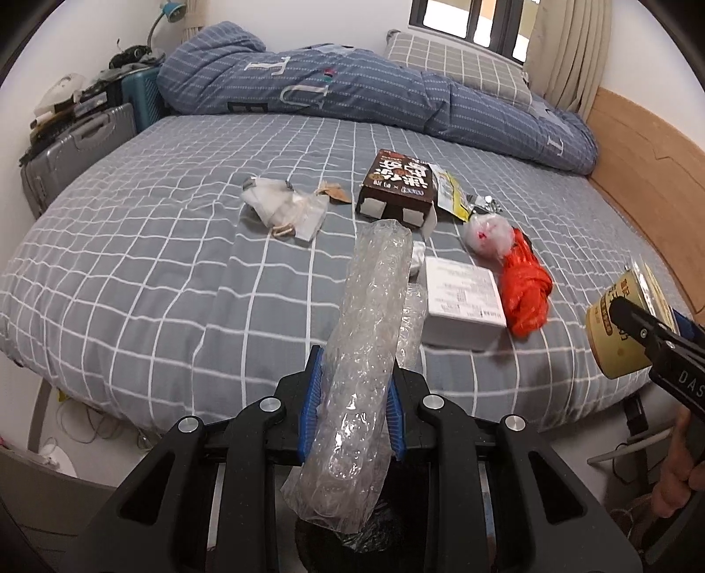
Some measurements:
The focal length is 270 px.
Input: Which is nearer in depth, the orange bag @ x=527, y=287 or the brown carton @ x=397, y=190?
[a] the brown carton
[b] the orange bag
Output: [b]
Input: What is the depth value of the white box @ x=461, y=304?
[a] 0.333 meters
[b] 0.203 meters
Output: [b]
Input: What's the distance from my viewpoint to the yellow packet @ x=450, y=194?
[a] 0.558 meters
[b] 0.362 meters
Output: [b]
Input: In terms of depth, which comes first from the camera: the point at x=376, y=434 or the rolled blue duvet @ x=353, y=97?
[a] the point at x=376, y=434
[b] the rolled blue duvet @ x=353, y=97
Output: [a]
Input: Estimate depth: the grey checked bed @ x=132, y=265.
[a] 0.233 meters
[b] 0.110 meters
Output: [a]
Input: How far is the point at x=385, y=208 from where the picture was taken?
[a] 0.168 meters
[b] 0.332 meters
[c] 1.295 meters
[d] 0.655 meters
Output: [b]
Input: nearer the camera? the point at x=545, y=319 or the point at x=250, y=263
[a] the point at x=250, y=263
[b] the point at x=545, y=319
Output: [b]
